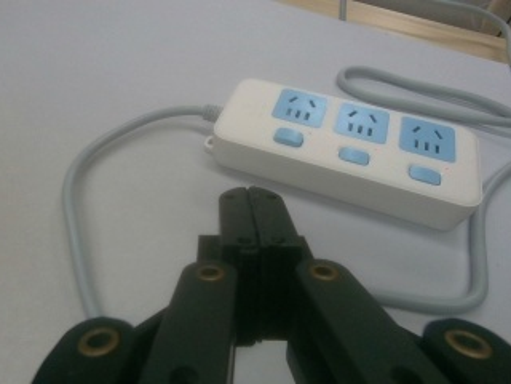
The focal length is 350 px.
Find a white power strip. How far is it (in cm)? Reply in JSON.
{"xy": [382, 159], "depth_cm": 21.3}
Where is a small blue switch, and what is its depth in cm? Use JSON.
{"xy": [288, 136], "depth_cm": 22.2}
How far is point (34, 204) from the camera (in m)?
0.23
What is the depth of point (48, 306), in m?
0.19
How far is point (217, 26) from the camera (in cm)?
36.2
